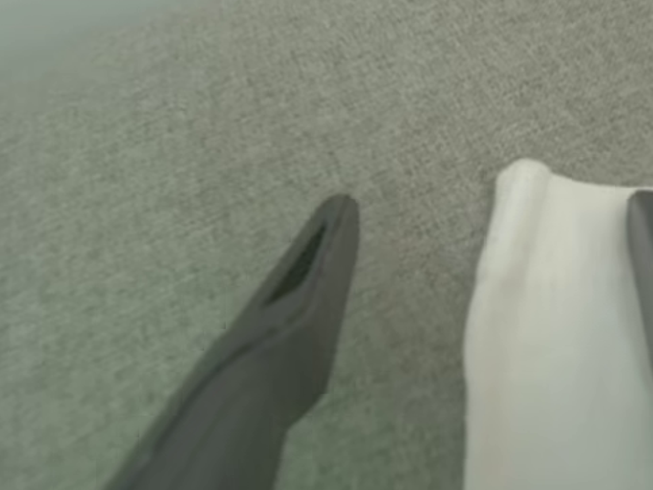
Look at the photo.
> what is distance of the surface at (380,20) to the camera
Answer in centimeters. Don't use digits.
Fourteen centimetres
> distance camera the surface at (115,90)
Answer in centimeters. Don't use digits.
Fifteen centimetres
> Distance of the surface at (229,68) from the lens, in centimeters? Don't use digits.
Fourteen centimetres
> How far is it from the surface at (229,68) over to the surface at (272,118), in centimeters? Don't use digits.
Two centimetres
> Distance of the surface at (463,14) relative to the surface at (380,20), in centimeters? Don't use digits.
Two centimetres
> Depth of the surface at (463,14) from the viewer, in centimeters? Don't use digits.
Thirteen centimetres
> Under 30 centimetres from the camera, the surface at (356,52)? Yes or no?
Yes
